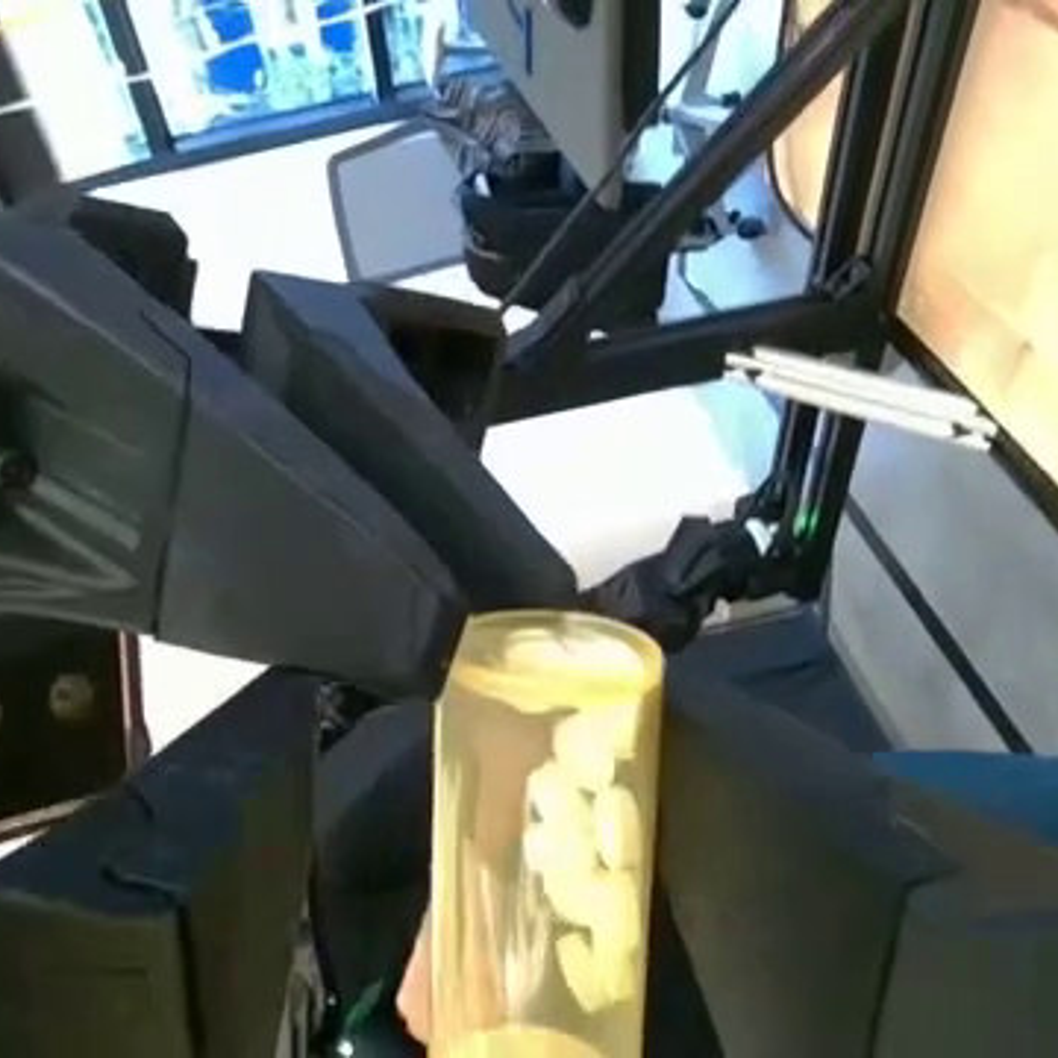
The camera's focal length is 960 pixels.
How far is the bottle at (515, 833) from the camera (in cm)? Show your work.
Real size ~ 2.2 cm
Edge pixels: (433, 829), (653, 842)
Size in pixels = sqrt((653 - 433)**2 + (842 - 829)**2) = 220 px
Distance = focal length * real size / size in pixels = 960 * 2.2 / 220 = 9.6 cm
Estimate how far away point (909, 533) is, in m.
2.147
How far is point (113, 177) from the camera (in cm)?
334.8
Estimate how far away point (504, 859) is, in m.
0.096
